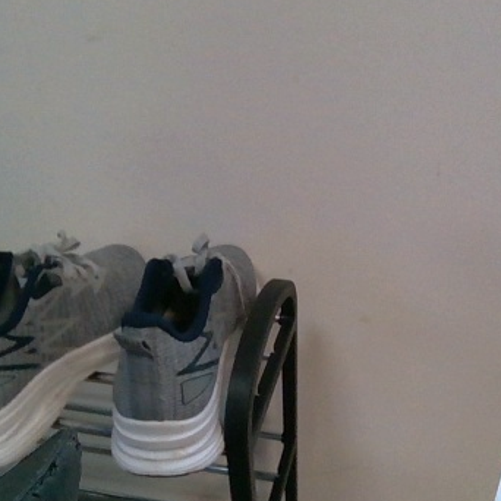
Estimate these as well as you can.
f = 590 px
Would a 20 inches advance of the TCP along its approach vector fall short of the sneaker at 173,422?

no

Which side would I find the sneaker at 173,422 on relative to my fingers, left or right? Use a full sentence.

From the hand's current position, the sneaker at 173,422 is to the left.

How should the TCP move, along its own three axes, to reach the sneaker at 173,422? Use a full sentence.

The fingertips will meet the sneaker at 173,422 after a gripper-frame move of 2.8 inches left, 6.6 inches down and 8.1 inches forward.

